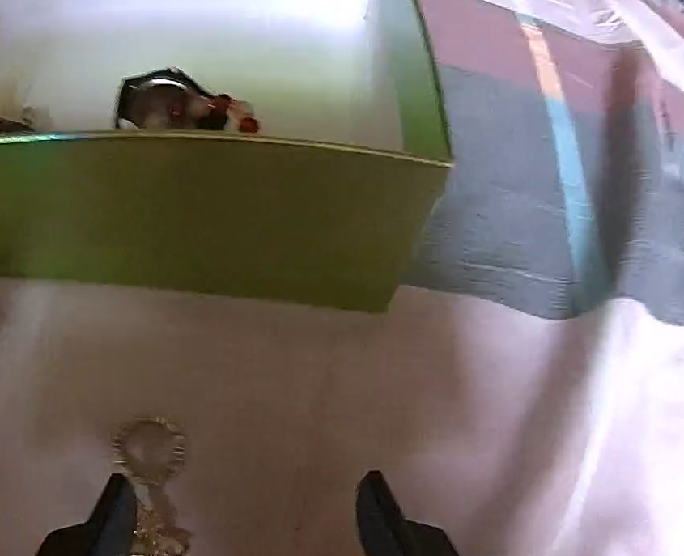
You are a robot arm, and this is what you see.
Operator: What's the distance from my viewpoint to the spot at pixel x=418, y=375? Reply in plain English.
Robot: Measured from the camera, the spot at pixel x=418, y=375 is 161 millimetres away.
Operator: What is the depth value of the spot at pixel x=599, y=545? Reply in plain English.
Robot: The spot at pixel x=599, y=545 has a depth from the camera of 138 millimetres.
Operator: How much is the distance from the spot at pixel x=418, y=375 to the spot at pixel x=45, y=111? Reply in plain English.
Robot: Taking depth into account, the spot at pixel x=418, y=375 and the spot at pixel x=45, y=111 are 209 millimetres apart.
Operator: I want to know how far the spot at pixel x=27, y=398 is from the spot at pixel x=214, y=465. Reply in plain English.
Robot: A straight line from the spot at pixel x=27, y=398 to the spot at pixel x=214, y=465 would be 67 millimetres long.
